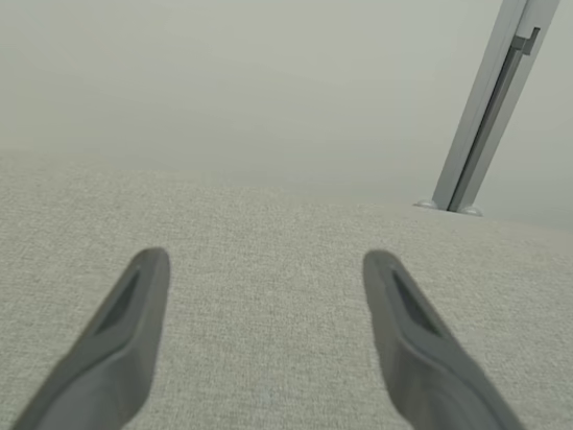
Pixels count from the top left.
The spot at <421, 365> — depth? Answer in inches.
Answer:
3.0 in
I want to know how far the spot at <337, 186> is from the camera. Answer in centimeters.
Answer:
77.6 cm
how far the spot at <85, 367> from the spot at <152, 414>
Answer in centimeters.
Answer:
16.3 cm
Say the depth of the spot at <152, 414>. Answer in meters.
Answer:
0.221 m
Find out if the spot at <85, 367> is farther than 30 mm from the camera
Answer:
yep
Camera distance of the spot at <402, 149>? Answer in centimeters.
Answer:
75.3 cm
